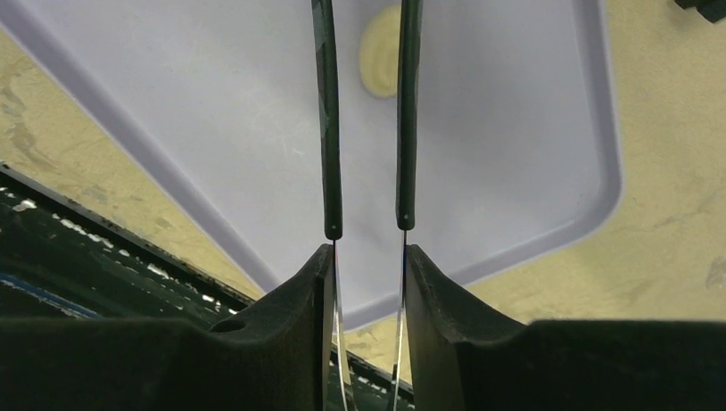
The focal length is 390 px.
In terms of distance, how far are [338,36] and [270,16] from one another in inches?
1.16

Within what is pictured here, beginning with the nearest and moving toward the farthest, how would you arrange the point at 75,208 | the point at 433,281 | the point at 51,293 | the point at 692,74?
the point at 433,281
the point at 692,74
the point at 75,208
the point at 51,293

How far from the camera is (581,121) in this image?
0.20 m

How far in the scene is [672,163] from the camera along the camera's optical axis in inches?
8.78

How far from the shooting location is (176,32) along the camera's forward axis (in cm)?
16.7

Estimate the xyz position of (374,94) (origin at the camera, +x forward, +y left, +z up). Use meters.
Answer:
(0.184, -0.005, 0.053)

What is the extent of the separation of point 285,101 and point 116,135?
8.1 cm

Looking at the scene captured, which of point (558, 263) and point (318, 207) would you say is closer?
point (318, 207)

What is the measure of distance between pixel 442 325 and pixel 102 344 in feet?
0.18

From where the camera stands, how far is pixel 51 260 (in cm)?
23.1

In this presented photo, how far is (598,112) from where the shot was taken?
195 mm

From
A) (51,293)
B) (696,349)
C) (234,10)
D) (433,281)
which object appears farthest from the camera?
(51,293)

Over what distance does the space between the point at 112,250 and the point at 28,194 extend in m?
0.05

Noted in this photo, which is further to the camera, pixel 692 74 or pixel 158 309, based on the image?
pixel 158 309

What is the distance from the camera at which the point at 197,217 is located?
213 millimetres

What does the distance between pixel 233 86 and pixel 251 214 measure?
0.237 feet

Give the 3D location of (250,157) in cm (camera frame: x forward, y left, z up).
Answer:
(20.2, 5.8, 2.5)

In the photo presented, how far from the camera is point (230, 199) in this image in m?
0.21

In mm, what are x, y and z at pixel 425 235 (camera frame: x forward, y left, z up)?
(238, -39, -19)

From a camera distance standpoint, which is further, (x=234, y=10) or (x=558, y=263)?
(x=558, y=263)

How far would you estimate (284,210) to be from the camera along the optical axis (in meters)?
0.22

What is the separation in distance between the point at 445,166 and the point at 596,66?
0.281ft

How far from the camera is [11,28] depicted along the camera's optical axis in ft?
0.52
